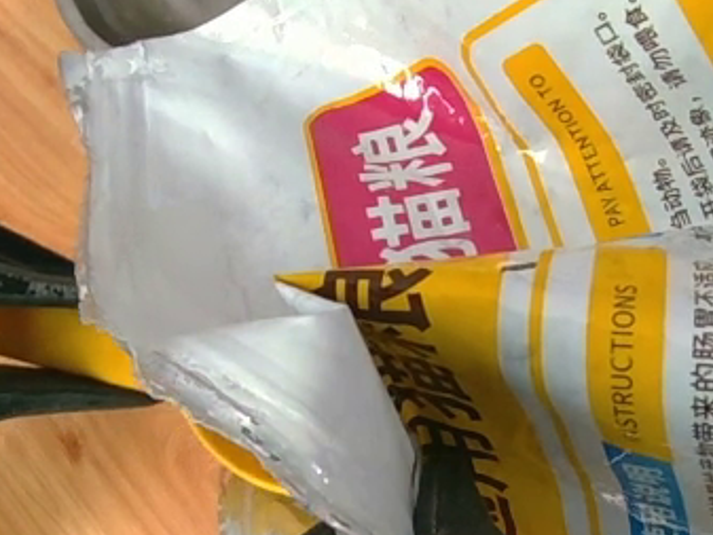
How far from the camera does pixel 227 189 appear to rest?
0.175 metres

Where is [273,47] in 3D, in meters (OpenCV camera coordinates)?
(-0.015, -0.041, 0.179)

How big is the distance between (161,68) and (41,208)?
0.318 m

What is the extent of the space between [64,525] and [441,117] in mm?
380

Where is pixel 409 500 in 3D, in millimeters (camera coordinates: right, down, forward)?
(7, 30, 115)

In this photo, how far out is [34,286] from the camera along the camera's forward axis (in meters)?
0.259

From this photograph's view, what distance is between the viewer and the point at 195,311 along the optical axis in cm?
16.9

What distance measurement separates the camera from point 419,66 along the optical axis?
161 mm

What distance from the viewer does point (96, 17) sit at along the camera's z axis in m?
0.392

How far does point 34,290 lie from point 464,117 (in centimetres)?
15.0

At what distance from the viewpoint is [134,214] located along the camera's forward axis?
0.599 ft

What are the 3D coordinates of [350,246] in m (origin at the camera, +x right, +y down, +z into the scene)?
(-0.001, -0.003, 0.162)

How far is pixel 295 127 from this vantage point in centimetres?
17.2

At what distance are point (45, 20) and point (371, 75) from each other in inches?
14.35

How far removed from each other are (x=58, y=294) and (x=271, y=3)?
0.120 meters

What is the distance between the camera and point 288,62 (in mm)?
177

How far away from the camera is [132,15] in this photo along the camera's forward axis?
402mm
